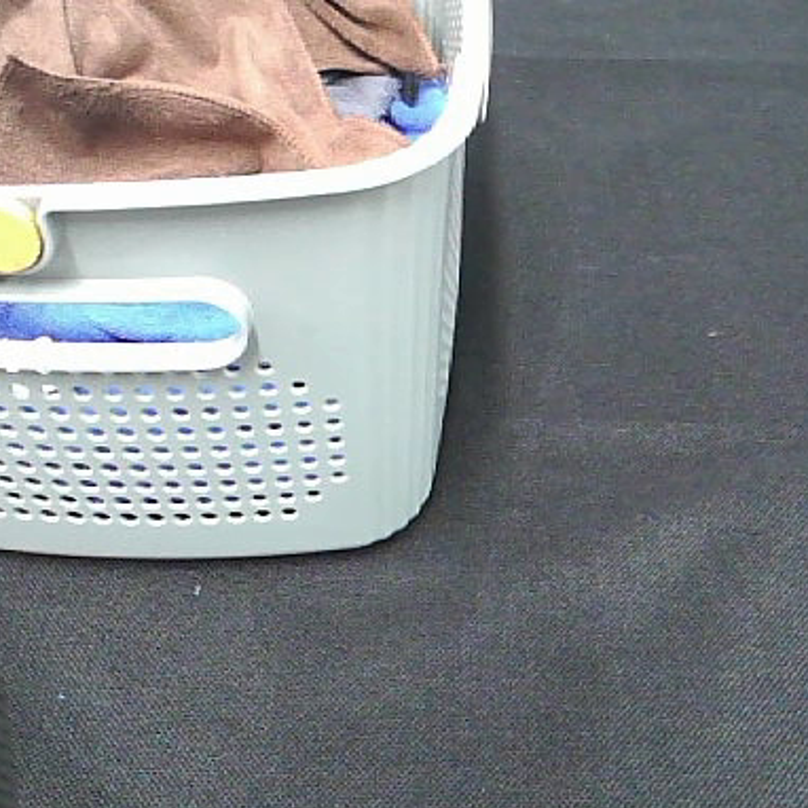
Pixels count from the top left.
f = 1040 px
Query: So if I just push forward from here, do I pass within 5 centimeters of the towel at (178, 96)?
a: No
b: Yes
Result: a
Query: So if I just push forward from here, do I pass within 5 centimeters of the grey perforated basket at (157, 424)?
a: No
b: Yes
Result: a
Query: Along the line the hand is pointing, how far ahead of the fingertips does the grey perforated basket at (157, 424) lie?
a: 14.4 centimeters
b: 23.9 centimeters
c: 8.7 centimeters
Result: b
